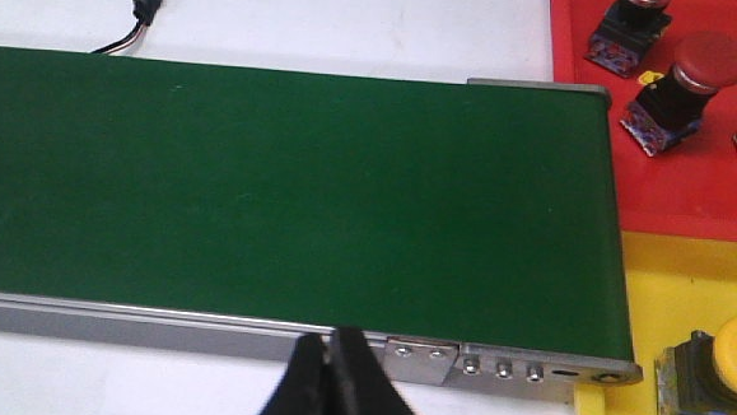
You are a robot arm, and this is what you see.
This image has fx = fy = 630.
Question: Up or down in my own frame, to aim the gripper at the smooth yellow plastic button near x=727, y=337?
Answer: Down

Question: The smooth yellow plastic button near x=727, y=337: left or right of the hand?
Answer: Right

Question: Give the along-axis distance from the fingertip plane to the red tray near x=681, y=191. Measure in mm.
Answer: 277 mm

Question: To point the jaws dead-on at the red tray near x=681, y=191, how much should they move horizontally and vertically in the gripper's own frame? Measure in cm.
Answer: Right 21.7 cm; down 5.7 cm

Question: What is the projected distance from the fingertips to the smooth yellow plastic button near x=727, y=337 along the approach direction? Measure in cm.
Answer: 14.2 cm

